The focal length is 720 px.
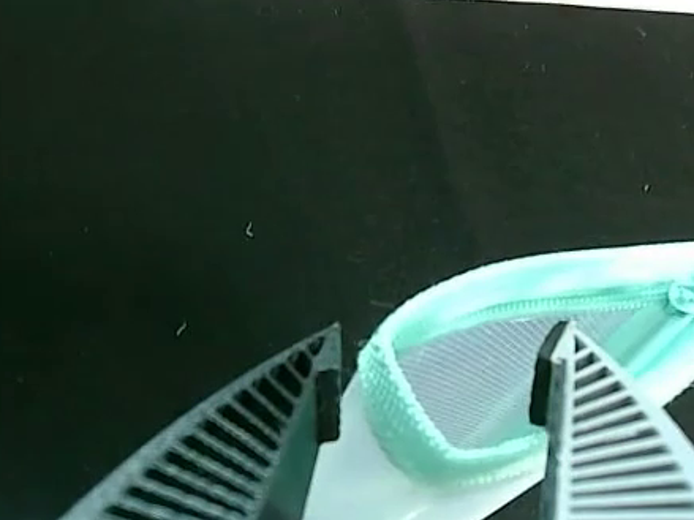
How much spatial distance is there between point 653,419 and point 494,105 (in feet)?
1.087

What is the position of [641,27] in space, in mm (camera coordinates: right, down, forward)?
(198, -157, 471)

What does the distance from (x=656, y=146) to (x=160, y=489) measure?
0.418m

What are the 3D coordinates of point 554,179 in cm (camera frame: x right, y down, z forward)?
(11.8, -4.6, 40.2)

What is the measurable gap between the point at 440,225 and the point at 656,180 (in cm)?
15.5

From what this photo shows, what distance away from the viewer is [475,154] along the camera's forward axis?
1.281 feet

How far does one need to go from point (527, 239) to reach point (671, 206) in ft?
0.355

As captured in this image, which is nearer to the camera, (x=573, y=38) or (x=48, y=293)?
(x=48, y=293)

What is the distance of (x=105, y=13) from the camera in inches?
13.84

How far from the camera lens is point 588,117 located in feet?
1.401

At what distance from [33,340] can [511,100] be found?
0.915ft

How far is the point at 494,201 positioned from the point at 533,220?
2.5 centimetres

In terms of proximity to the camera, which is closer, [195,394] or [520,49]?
[195,394]

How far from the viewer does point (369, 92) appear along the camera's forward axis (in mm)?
383

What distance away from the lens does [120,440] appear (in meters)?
0.288

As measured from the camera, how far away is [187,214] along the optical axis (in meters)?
0.328

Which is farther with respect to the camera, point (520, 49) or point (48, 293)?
point (520, 49)

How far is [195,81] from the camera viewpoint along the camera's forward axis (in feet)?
1.159

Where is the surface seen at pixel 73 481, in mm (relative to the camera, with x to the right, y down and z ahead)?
(-101, 82, 278)

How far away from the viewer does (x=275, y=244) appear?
0.336 meters

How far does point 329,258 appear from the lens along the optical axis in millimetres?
342
